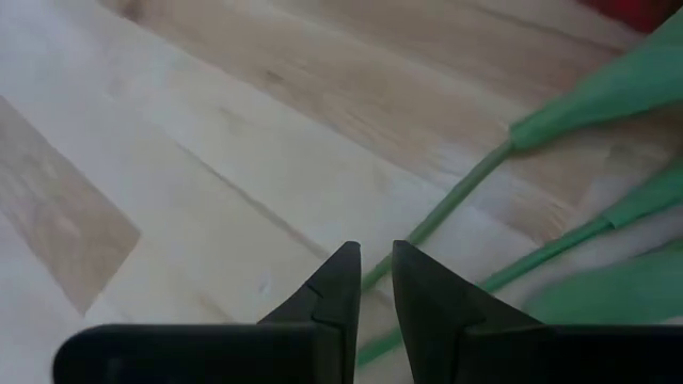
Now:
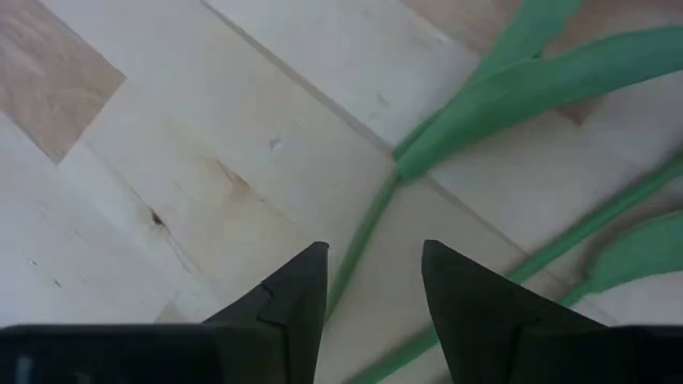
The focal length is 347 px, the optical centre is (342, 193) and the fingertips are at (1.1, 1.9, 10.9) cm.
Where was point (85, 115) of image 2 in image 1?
[110, 270]
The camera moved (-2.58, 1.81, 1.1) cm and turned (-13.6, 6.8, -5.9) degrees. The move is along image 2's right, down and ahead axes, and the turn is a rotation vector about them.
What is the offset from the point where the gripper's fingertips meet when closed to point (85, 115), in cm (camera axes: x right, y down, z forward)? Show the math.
In image 1: (110, 270)
Lens distortion: small
Without the rotation = (110, 270) rotated by (13.6, -6.8, 5.9) degrees = (47, 162)
Shift in y = 162 - 115 = 47 px
Pixels from centre = 162 - 193 = -31 px
Depth = (focal length * move down - pixels from centre * move ahead) / shift = (347 * 1.81 - (-31) * 1.1) / 47 = (628.07 - (-34.1)) / 47 = 662.17 / 47 = 14.1 cm
Right of the camera ~ -10.6 cm
Down from the camera ~ -3.2 cm
From the fingertips = (right, down, depth) - fingertips = (-10.6, -3.2, 14.1) - (1.1, 1.9, 10.9) = (-11.7, -5.1, 3.2) cm
Between the fingers? no
